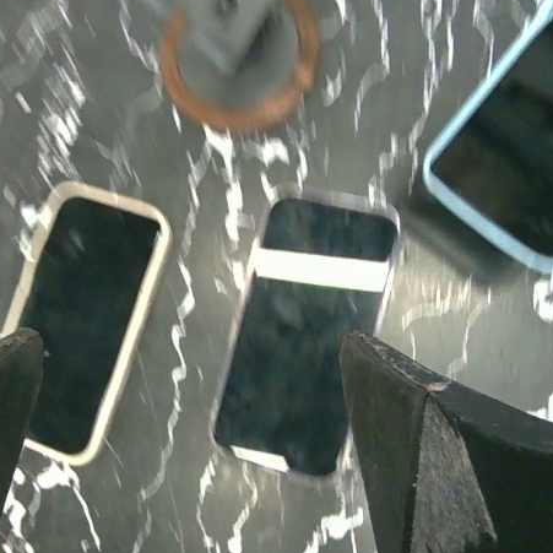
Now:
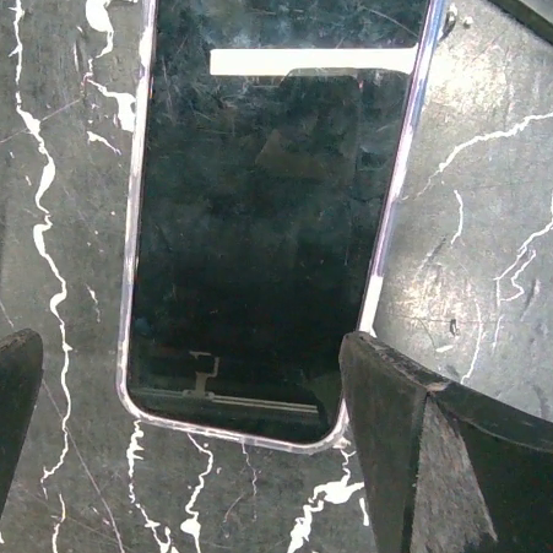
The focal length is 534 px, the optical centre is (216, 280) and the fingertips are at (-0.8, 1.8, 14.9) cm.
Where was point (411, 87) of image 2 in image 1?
[386, 282]
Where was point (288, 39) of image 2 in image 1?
[326, 250]
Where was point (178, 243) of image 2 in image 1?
[258, 345]
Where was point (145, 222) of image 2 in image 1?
[241, 331]
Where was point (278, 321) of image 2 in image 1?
[308, 398]
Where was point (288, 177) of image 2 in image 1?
[322, 317]
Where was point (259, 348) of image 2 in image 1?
[295, 416]
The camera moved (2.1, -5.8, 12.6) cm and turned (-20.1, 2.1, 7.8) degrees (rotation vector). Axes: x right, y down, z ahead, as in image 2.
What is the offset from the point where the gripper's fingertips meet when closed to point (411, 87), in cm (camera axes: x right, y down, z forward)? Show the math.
In image 1: (386, 282)
Lens distortion: small
Without the rotation = (386, 282) rotated by (20.1, -2.1, -7.8) degrees = (361, 64)
Disparity in x = 361 - 411 = -50 px
Pixels from centre = 361 - 216 = 145 px
Depth = (focal length · move right - pixels from centre · move ahead) / disparity = (534 · 2.1 - 145 · 12.6) / (-50) = (1121.4 - 1827) / (-50) = -705.6 / (-50) = 14.1 cm
Right of the camera = (x - centre x) · depth / focal length = (411 - 216) · 14.1 / 534 = 5.1 cm
Down from the camera = (y - centre y) · depth / focal length = (87 - 280) · 14.1 / 534 = -5.1 cm
From the fingertips = (right, down, depth) - fingertips = (5.1, -5.1, 14.1) - (-0.8, 1.8, 14.9) = (5.9, -6.9, -0.8) cm
Is that point where the fingertips would close? no
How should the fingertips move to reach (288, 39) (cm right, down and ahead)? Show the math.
In image 1: (326, 250)
Lens distortion: small
Without the rotation = (326, 250) rotated by (20.1, -2.1, -7.8) degrees = (296, 36)
Disparity in x = 296 - 288 = 8 px, too small to triangulate
Depth by eye ≈ 14.1 cm
Right of the camera = (x - centre x) · depth / focal length = (288 - 216) · 14.1 / 534 = 1.9 cm
Down from the camera = (y - centre y) · depth / focal length = (39 - 280) · 14.1 / 534 = -6.4 cm
From the fingertips = (right, down, depth) - fingertips = (1.9, -6.4, 14.1) - (-0.8, 1.8, 14.9) = (2.7, -8.2, -0.8) cm
Is that point where the fingertips would close? no
